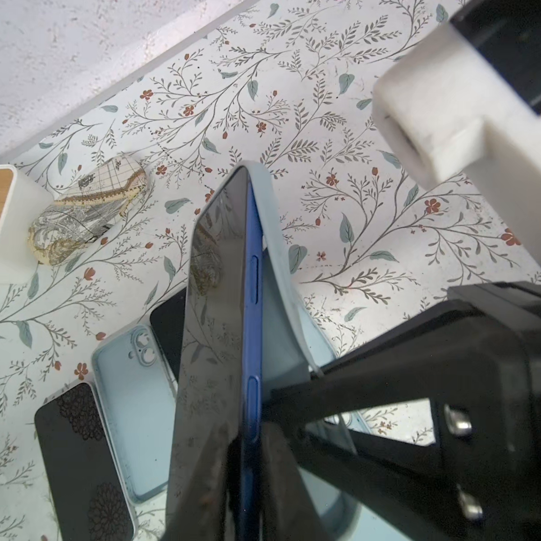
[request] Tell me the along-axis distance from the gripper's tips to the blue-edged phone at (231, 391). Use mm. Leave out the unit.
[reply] 14
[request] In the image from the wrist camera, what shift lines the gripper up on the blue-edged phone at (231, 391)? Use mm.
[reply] left 6 and up 4
